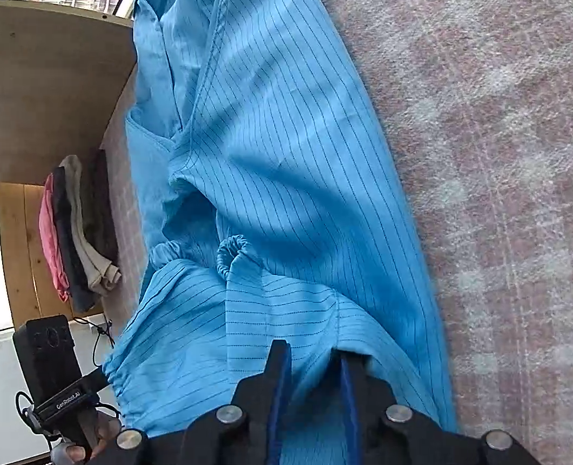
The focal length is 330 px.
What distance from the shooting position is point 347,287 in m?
0.166

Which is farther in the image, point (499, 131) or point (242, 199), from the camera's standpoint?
point (242, 199)

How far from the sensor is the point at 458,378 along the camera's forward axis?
0.144m

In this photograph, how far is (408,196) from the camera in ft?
0.532

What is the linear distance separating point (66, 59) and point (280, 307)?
501mm

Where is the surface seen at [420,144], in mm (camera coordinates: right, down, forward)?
(67, -46, 154)

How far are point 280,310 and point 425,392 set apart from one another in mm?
78

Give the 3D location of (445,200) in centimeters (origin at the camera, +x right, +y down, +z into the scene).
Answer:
(7.7, -1.7, 14.7)

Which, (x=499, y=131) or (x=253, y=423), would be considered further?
(x=499, y=131)

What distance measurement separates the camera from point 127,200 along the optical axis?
504 millimetres

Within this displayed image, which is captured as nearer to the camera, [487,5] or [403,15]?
[487,5]

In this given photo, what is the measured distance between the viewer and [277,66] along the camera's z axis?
191mm

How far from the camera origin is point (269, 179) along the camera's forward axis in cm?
19.4

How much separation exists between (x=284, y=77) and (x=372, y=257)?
0.394 feet

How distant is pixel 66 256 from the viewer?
1.679ft

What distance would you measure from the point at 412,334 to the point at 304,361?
0.186 ft

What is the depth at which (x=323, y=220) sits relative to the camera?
174 millimetres

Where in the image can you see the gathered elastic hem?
[232, 250]
